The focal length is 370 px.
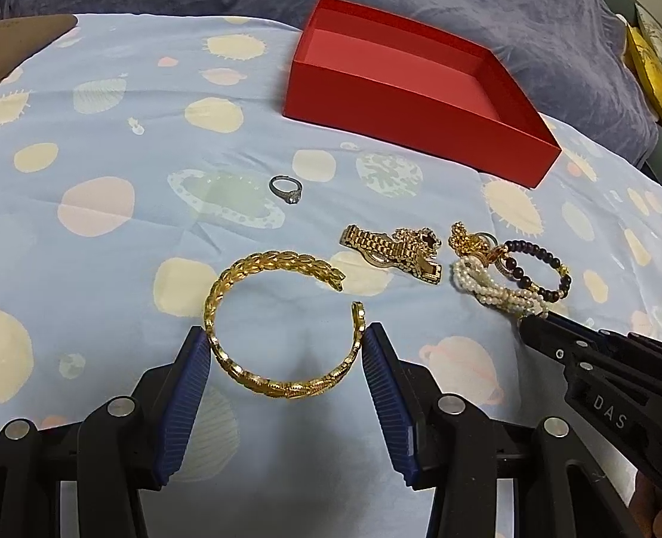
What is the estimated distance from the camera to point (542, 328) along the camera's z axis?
18.4cm

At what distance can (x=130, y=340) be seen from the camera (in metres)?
0.146

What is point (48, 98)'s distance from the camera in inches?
8.52

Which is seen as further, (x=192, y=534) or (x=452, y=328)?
(x=452, y=328)

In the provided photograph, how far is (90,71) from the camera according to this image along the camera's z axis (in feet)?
0.817

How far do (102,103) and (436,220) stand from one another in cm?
26.6

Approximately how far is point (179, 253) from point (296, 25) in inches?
29.81

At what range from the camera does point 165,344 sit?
5.91 inches

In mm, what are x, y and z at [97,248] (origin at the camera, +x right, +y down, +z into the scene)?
(-121, -9, 165)

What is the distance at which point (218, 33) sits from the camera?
1.099 feet

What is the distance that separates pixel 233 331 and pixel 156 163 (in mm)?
122

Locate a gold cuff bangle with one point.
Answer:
[238, 362]

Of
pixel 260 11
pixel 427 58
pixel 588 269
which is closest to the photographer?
pixel 588 269

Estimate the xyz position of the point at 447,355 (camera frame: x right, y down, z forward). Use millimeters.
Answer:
(63, 46, 187)

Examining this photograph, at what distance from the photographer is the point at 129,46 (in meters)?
0.288

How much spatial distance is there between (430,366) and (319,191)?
0.124 metres

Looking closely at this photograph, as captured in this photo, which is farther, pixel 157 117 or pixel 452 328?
pixel 157 117

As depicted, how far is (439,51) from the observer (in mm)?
413
